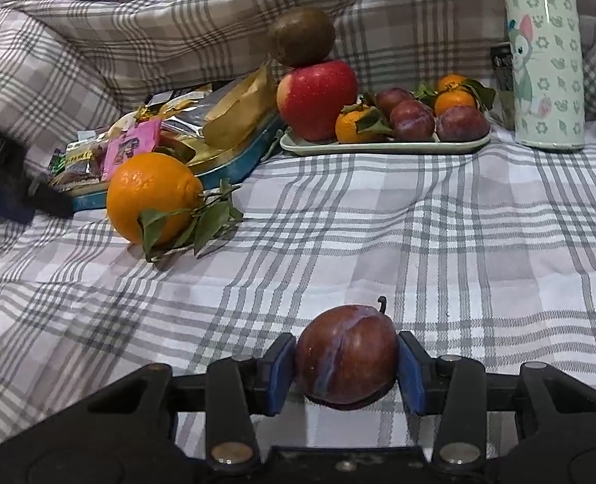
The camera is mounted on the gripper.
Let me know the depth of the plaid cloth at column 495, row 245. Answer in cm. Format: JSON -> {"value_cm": 19}
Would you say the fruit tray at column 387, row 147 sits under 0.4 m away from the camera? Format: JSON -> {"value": true}
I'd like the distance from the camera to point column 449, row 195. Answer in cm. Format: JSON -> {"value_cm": 23}
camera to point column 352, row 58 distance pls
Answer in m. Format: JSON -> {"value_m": 0.38}
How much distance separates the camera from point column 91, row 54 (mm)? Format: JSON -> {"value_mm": 482}
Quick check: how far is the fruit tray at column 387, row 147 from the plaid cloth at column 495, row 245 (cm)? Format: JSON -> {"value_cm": 13}
